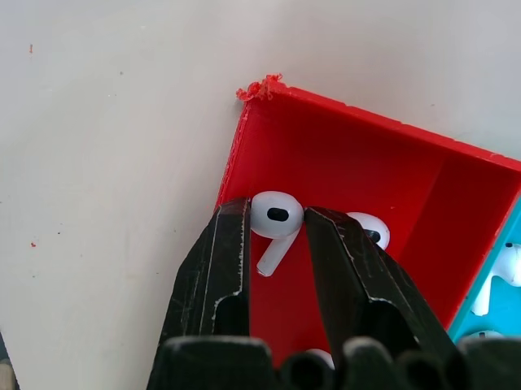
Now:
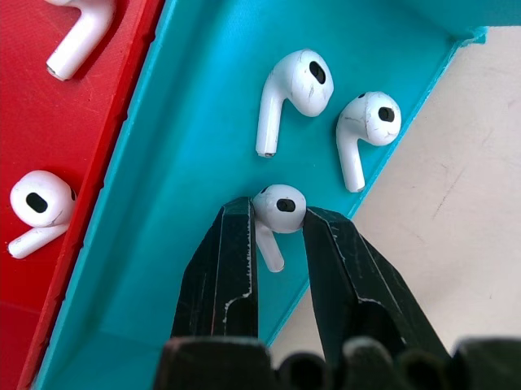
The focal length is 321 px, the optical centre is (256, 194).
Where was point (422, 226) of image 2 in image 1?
out of view
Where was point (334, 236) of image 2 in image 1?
on the gripper
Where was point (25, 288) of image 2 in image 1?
out of view
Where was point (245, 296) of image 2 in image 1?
on the gripper
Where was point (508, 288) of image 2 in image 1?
out of view
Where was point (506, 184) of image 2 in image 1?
out of view
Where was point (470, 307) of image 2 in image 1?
out of view
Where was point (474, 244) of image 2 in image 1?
out of view
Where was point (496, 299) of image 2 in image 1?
out of view
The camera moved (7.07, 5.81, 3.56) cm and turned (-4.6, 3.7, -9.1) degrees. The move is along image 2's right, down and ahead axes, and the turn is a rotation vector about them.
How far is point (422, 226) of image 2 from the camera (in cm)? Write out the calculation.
In image 1: out of view, so can't triangulate
Depth by eye ≈ 12.6 cm
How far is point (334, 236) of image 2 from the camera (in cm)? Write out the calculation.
In image 1: it moves with the camera, so can't triangulate
Depth by eye ≈ 7.6 cm
